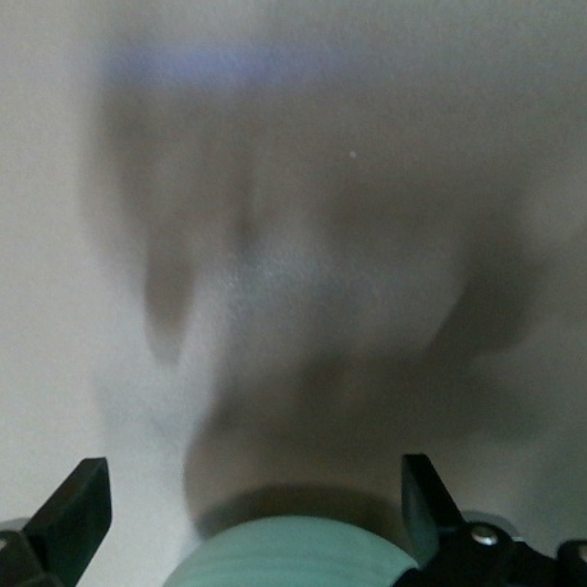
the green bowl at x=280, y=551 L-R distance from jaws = right: 0.7 cm
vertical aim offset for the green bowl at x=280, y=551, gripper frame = down: 3.2 cm
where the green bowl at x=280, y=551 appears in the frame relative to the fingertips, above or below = below
